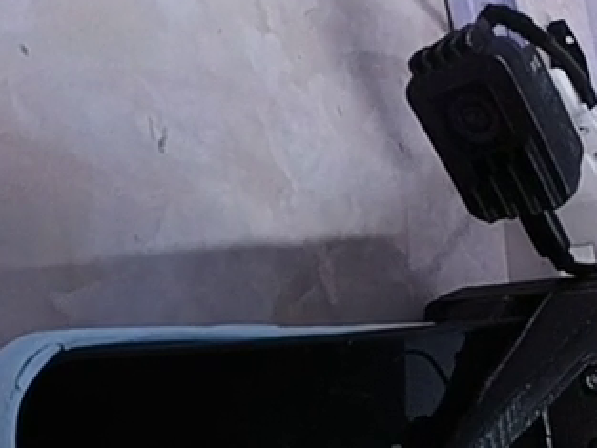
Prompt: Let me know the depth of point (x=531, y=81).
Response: 16.8 centimetres.

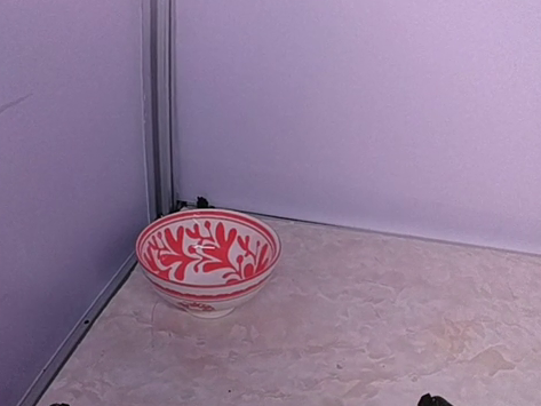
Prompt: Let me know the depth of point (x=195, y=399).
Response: 24.3 centimetres.

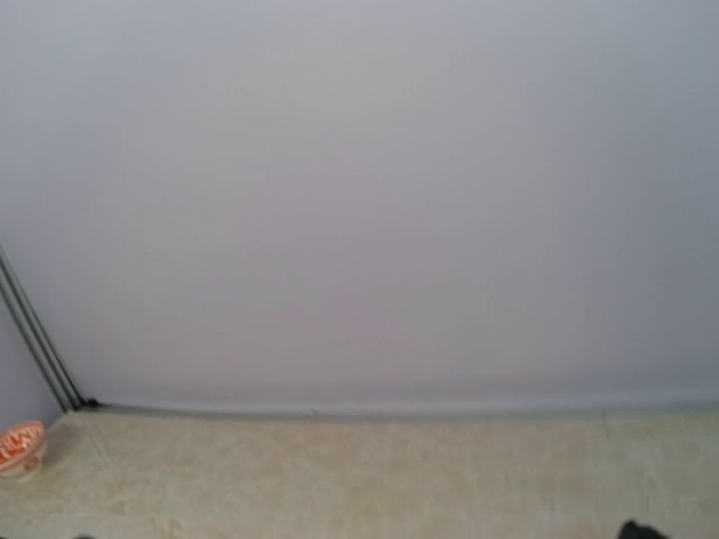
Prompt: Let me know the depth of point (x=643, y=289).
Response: 54.1 centimetres.

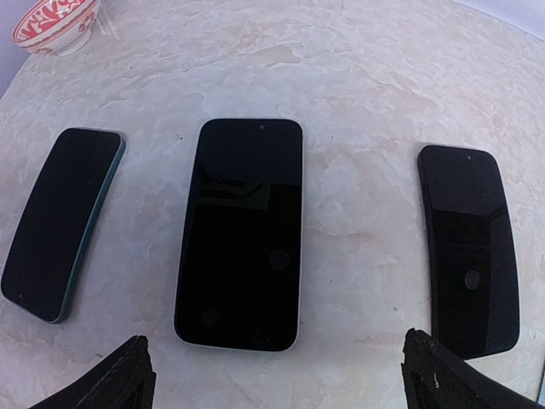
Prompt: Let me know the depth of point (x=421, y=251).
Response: 17.5 centimetres.

